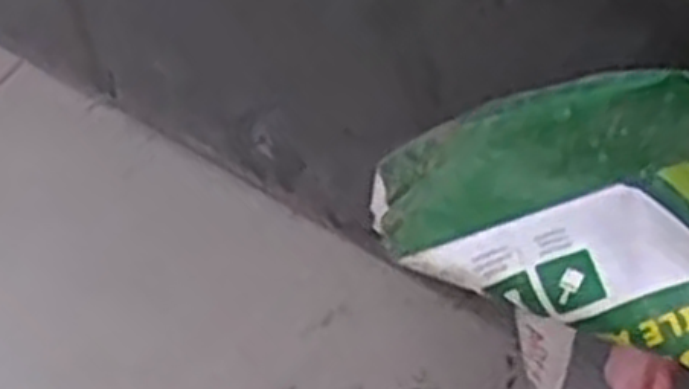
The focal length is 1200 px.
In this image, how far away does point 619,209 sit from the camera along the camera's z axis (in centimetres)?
78.9

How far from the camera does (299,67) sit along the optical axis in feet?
3.85

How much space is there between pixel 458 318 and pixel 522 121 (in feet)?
1.34

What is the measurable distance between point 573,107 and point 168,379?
21.87 inches

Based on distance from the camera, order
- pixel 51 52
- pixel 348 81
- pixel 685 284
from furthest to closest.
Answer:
pixel 51 52 → pixel 348 81 → pixel 685 284

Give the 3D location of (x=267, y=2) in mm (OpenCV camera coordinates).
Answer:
(-72, -181, 1153)

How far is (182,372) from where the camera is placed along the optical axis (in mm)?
1185

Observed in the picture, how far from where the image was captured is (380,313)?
120.7 centimetres

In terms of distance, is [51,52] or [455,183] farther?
[51,52]

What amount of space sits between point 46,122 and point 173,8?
358mm

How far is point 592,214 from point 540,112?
0.08 meters

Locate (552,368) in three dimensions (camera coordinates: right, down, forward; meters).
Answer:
(0.171, 0.143, 0.968)

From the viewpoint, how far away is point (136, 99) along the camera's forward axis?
144.8 cm

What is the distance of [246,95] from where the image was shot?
50.00 inches

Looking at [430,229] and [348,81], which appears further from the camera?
[348,81]

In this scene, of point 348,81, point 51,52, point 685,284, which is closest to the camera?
point 685,284

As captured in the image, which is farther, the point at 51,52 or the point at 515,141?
the point at 51,52

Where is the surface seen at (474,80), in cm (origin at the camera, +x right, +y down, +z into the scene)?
(10.9, -9.6, 100.3)

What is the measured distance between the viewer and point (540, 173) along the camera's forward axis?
81.9cm

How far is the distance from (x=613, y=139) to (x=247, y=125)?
575 millimetres

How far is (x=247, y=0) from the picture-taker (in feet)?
3.86

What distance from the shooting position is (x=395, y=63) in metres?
1.07

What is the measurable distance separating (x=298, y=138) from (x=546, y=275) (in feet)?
1.64
